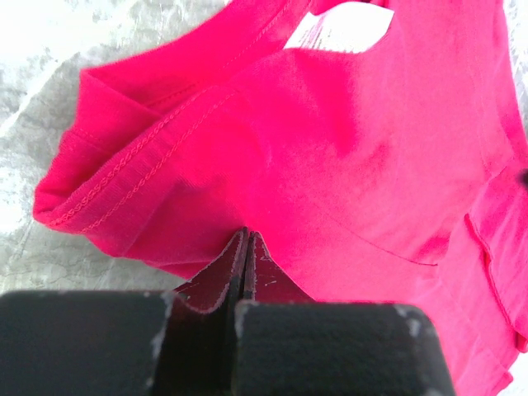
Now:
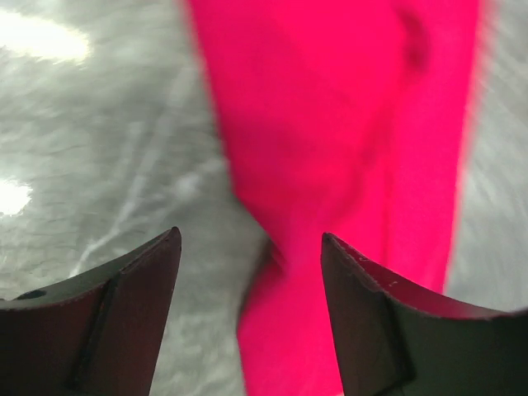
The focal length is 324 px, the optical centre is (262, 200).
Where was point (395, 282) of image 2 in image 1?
on the gripper
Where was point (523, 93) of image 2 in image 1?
out of view
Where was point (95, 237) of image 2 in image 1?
out of view
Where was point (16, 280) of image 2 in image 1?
out of view
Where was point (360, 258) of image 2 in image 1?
on the gripper
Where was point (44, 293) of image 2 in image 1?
on the gripper
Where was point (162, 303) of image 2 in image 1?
on the gripper
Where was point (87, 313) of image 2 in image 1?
on the gripper
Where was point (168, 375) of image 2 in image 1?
out of view
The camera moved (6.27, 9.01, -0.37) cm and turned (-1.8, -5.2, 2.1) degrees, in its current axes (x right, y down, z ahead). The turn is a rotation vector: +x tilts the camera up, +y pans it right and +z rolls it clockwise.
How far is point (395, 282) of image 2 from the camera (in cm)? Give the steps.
Match in image 1: it moves with the camera, so can't triangulate
Estimated depth ≈ 8.8 cm
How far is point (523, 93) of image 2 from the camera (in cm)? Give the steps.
Match in image 1: out of view, so can't triangulate
Estimated depth ≈ 33.8 cm
